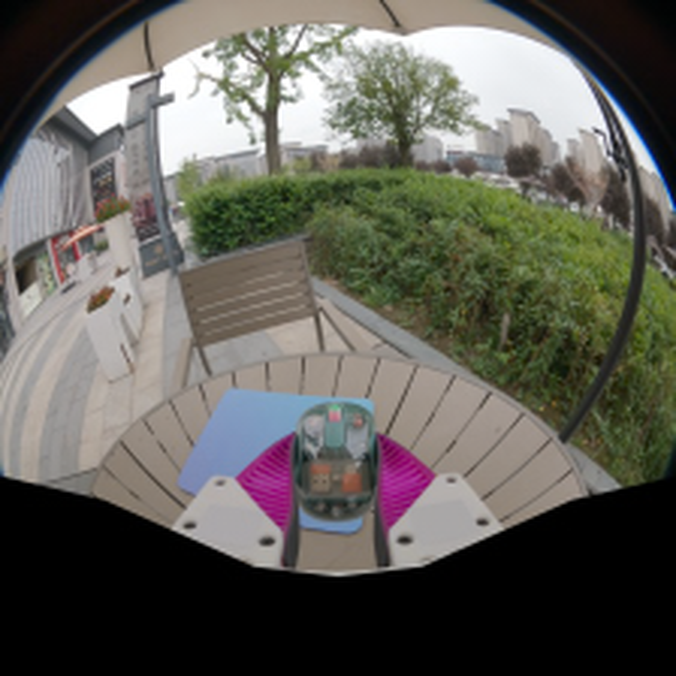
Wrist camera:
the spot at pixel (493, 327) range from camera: 147 cm
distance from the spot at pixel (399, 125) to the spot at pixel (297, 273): 597 cm
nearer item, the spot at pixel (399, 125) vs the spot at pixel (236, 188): the spot at pixel (236, 188)
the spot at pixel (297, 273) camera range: 95 cm
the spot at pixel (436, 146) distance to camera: 478 cm
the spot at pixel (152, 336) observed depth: 215 cm
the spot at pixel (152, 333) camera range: 219 cm
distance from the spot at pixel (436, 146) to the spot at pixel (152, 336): 676 cm
